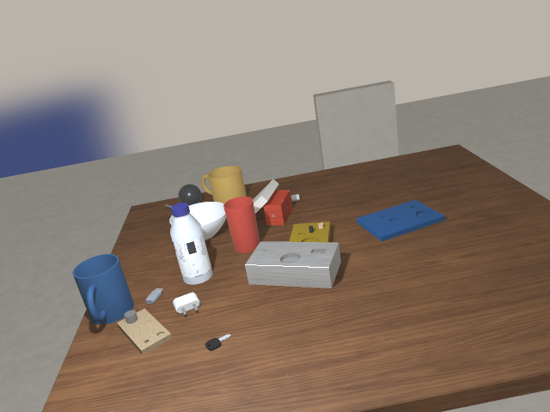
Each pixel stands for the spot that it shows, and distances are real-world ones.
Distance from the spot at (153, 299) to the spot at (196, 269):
3.5 inches
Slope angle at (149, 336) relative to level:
2°
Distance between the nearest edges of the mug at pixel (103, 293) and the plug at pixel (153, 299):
0.9 inches
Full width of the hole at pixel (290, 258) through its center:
1.4 inches
